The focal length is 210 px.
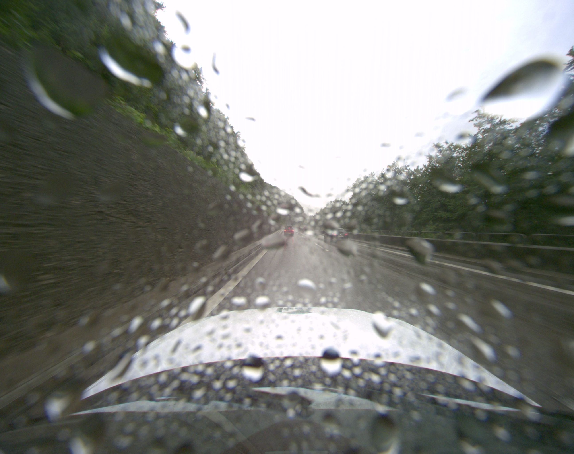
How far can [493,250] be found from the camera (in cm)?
845

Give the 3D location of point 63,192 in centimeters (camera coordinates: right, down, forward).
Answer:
(-360, -52, 341)

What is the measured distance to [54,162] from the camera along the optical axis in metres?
3.39

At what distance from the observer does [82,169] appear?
150 inches

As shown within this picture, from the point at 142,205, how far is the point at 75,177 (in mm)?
1598

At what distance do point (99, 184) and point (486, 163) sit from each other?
28349 mm

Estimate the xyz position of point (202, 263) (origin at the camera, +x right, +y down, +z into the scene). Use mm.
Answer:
(-3069, 1312, 7484)

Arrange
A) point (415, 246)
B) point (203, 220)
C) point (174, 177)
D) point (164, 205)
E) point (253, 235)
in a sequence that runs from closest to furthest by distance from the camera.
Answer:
point (164, 205), point (174, 177), point (203, 220), point (415, 246), point (253, 235)

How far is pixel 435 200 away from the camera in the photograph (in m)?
29.1

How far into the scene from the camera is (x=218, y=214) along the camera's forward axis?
10.9 m

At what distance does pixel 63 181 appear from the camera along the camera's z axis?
3.42 m

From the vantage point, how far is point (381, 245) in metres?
17.0

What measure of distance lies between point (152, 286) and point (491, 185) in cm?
2749

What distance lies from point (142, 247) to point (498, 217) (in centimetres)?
2937

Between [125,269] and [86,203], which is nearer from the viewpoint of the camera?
[86,203]

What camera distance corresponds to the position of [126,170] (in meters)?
5.05

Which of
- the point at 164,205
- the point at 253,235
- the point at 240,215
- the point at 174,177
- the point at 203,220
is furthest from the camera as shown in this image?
the point at 253,235

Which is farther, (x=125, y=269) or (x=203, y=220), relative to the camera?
(x=203, y=220)

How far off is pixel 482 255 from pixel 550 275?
10.3 ft

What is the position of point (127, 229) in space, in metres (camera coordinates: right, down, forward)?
(-3.45, 0.08, 4.52)

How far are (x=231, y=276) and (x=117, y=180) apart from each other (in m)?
3.73

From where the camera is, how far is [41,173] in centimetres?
318
